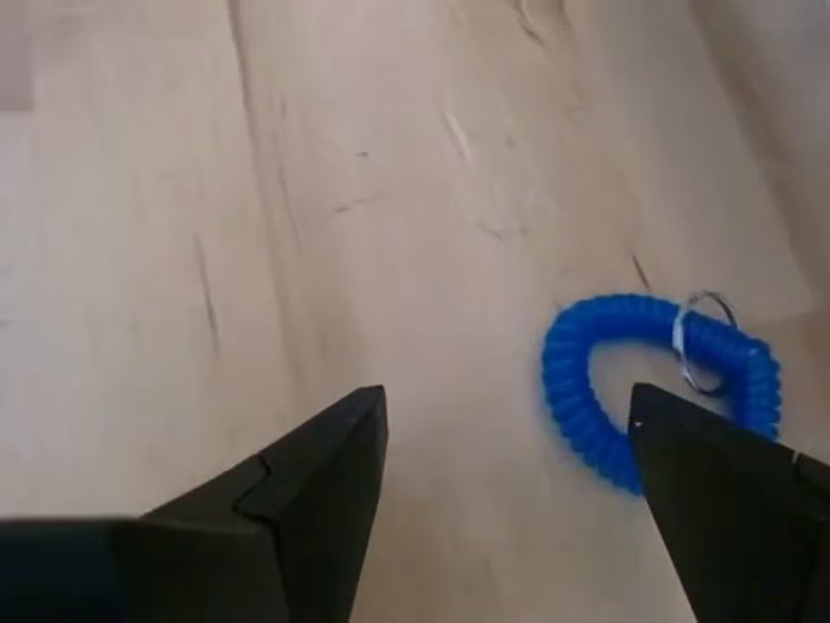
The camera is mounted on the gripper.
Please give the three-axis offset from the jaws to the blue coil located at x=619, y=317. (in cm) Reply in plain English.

My fingers reach the blue coil located at x=619, y=317 once I move 2.6 cm right, 1.1 cm up and 2.4 cm forward.

